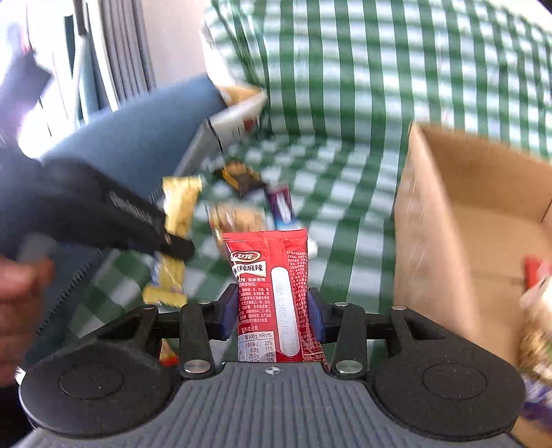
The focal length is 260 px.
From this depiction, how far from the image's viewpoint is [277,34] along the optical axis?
0.406 m

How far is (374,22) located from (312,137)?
1.006 ft

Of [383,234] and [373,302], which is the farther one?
[383,234]

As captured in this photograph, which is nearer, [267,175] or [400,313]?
[400,313]

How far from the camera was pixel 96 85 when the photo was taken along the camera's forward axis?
1.798 feet

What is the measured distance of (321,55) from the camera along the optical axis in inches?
16.11

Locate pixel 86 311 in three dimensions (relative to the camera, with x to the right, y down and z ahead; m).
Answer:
(-0.196, 0.084, 0.208)

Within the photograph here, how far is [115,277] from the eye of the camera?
0.797ft

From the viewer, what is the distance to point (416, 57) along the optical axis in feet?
1.239

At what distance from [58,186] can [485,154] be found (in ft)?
1.311

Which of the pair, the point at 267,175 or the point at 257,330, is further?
the point at 267,175

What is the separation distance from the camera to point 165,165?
35.4cm

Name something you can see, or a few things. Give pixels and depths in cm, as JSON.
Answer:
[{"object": "cardboard box", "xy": [483, 221], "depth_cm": 27.0}, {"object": "red packet", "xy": [276, 293], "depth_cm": 13.9}]

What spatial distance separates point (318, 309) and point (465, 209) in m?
0.324

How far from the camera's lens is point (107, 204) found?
9.7 centimetres

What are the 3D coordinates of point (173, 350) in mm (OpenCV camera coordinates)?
(-86, 103, 193)

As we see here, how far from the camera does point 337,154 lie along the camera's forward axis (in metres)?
0.474

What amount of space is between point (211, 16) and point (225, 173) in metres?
0.396
